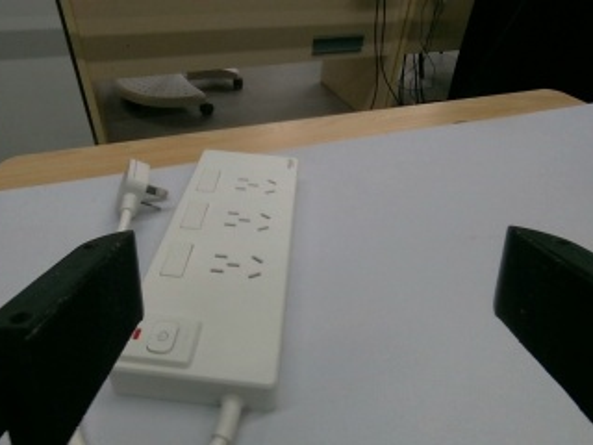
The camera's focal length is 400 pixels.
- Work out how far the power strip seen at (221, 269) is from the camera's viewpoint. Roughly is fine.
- The distance from the camera to the power strip seen at (221, 269) is 25 cm.
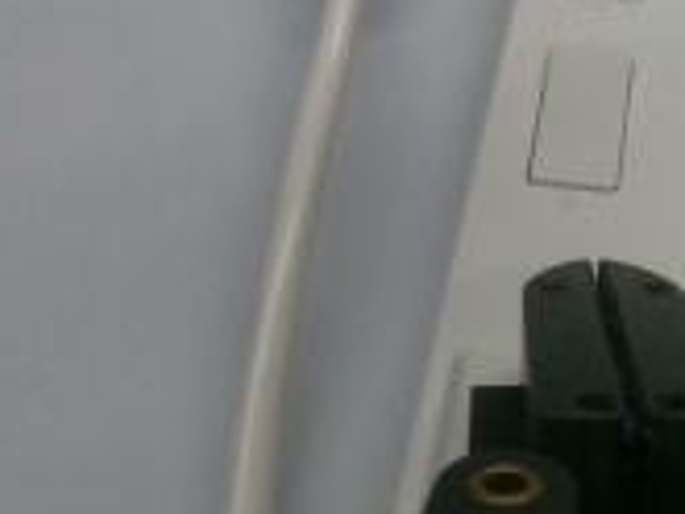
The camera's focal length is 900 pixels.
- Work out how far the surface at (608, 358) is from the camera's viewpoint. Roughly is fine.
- The distance from the camera to the surface at (608, 358) is 8 cm.
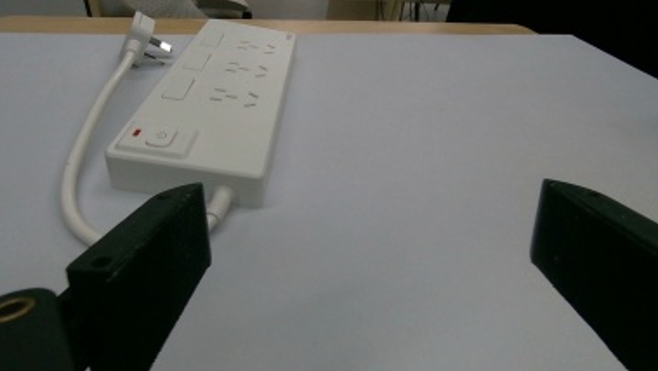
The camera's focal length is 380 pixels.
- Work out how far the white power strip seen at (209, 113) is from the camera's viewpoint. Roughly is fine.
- The distance from the camera to the white power strip seen at (209, 113) is 24 cm.
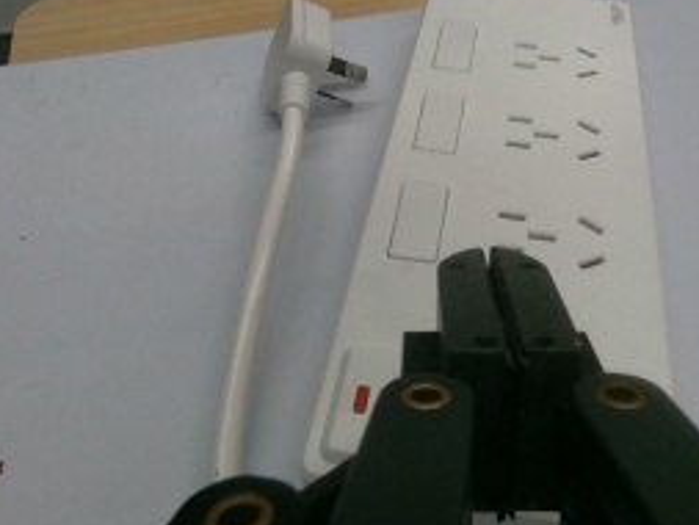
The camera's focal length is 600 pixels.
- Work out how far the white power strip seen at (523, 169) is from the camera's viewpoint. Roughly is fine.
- The distance from the camera to the white power strip seen at (523, 169) is 19 cm.
